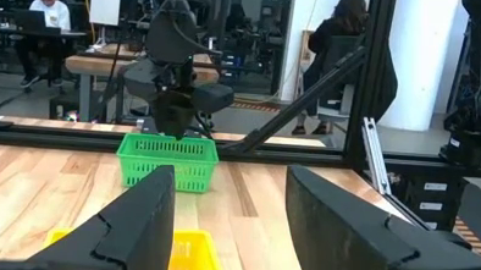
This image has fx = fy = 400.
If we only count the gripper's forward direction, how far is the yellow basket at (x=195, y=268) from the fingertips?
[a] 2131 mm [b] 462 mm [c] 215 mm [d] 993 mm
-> c
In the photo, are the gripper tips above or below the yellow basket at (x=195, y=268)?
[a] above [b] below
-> a
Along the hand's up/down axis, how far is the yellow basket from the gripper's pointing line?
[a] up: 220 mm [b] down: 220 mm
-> b
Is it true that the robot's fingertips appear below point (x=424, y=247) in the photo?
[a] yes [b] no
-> b
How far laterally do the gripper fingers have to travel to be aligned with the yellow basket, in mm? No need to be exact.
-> left: 12 mm
